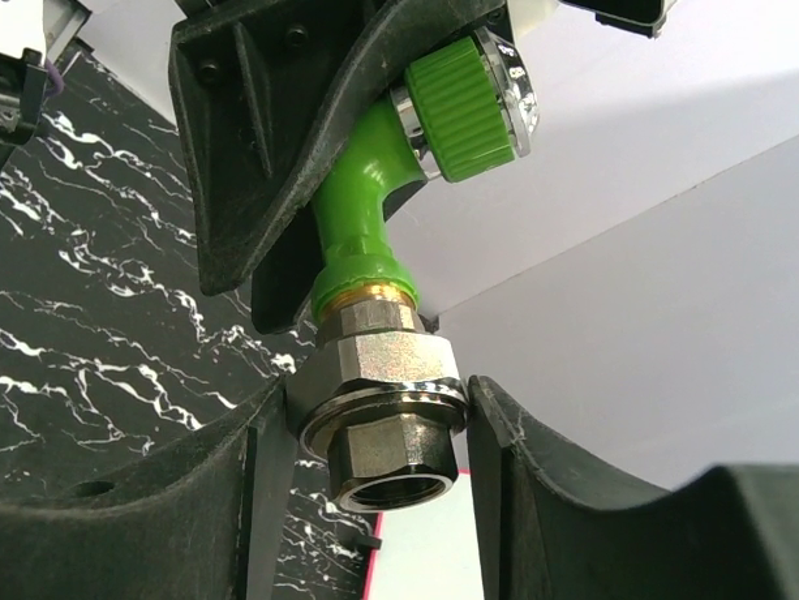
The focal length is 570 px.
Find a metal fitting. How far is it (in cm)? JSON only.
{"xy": [376, 401], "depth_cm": 11.4}
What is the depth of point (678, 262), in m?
0.864
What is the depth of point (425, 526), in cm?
71.0
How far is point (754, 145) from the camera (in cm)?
84.6
